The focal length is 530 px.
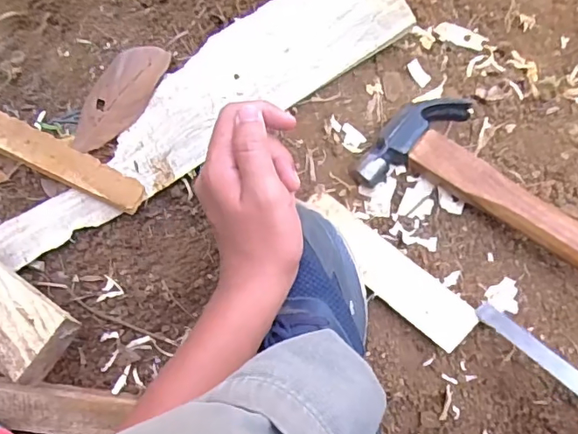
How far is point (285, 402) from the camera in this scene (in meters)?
0.20

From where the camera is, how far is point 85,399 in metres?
0.45

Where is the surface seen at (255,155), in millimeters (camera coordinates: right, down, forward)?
(-21, -37, 327)

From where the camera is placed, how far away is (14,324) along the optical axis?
37.3cm

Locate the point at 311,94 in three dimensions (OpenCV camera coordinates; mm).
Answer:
(17, -100, 453)

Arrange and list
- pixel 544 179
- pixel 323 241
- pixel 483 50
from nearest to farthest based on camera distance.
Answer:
pixel 323 241
pixel 544 179
pixel 483 50

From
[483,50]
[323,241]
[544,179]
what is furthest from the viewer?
[483,50]

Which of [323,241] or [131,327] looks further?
[131,327]

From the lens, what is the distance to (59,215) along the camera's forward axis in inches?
17.68

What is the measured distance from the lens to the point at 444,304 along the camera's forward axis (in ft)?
1.38

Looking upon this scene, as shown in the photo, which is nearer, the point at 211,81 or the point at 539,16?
the point at 211,81

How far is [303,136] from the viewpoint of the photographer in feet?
1.49

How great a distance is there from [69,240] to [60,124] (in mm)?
104

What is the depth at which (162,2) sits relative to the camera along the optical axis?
19.03 inches

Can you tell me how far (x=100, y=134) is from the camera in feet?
1.49

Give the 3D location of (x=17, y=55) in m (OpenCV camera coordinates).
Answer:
(-0.242, -0.144, 0.464)

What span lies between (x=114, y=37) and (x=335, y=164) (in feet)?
0.74

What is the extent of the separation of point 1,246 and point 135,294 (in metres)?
0.13

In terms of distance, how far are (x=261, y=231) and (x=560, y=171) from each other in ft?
0.84

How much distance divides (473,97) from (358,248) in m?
0.16

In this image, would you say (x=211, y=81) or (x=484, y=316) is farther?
(x=211, y=81)

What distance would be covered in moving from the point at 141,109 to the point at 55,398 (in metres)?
0.27

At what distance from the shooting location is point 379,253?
0.43 m
